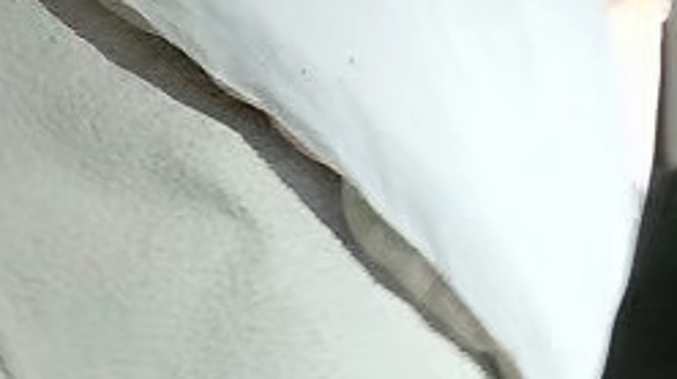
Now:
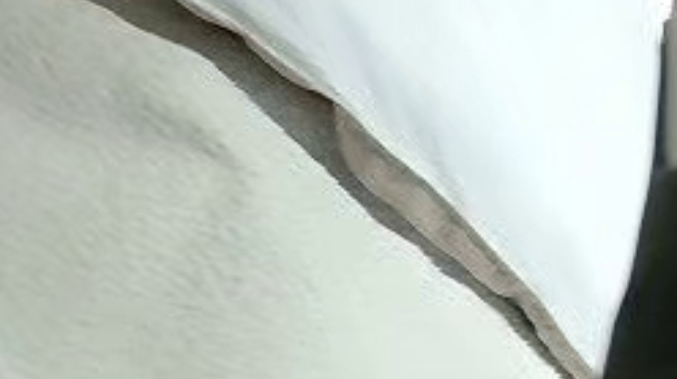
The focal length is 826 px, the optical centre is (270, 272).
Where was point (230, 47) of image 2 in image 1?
[254, 123]
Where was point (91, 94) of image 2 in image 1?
[132, 156]
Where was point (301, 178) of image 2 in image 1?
[312, 239]
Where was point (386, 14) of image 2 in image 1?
[393, 96]
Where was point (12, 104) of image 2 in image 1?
[62, 162]
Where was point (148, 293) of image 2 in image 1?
[174, 336]
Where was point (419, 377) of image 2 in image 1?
out of view
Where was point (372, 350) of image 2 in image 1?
out of view
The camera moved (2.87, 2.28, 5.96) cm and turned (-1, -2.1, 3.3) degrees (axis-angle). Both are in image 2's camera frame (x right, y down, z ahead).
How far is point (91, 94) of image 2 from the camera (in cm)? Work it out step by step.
Match in image 1: (132, 156)
Lens distortion: small
Corrected for the turn = (132, 156) rotated by (1, 2.1, -3.3) degrees = (156, 149)
Disparity in x = 156 - 91 = 65 px
Pixels from centre = 156 - 270 = -114 px
Depth = (focal length × move right - pixels from centre × move ahead) / disparity = (826 × 2.87 - (-114) × 5.96) / 65 = (2370.62 - (-679.44)) / 65 = 3050.06 / 65 = 46.9 cm
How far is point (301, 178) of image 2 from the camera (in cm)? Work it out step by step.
Match in image 1: (312, 239)
Lens distortion: small
Corrected for the turn = (312, 239) rotated by (1, 2.1, -3.3) degrees = (340, 221)
Disparity in y = 221 - 178 = 43 px
Pixels from centre = 221 - 272 = -51 px
Depth = (focal length × move down - pixels from centre × move ahead) / disparity = (826 × 2.28 - (-51) × 5.96) / 43 = (1883.28 - (-303.96)) / 43 = 2187.24 / 43 = 50.9 cm
